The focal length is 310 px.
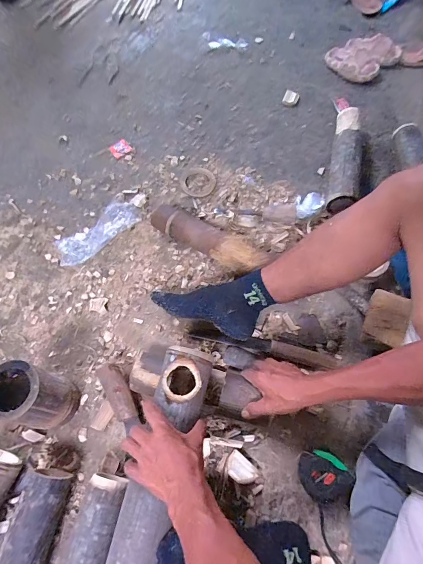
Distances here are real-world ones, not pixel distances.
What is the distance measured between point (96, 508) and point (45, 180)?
0.775 m

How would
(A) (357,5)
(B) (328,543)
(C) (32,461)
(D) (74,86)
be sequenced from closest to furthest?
(B) (328,543)
(C) (32,461)
(D) (74,86)
(A) (357,5)

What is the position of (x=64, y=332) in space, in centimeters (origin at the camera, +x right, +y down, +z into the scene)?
(-31.7, 11.1, 68.8)

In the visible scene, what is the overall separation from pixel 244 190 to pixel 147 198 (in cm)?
25.7

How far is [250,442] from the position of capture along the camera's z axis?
1.912ft

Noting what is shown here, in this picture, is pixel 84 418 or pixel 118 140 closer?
pixel 84 418

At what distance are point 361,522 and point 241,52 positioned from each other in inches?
50.13

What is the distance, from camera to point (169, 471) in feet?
1.389

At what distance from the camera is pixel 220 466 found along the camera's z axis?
0.573m

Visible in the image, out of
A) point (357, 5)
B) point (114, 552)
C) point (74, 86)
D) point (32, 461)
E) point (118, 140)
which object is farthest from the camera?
point (357, 5)

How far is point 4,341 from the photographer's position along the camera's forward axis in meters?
0.688

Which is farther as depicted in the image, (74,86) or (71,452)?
(74,86)

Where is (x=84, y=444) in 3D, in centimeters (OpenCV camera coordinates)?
(-23.9, 30.7, 59.5)

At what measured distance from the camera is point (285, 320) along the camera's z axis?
69.5 cm

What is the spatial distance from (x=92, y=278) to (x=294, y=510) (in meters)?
0.629

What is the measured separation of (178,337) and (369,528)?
0.454 m

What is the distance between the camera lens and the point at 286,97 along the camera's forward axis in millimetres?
989

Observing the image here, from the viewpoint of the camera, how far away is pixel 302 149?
920mm

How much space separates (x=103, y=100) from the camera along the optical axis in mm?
969

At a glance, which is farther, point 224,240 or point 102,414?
point 224,240

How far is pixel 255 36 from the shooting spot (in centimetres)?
108.7

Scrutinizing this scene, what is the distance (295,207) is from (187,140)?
0.367 metres

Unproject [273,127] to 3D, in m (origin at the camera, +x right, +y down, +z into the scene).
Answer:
(0.187, -0.460, 0.947)
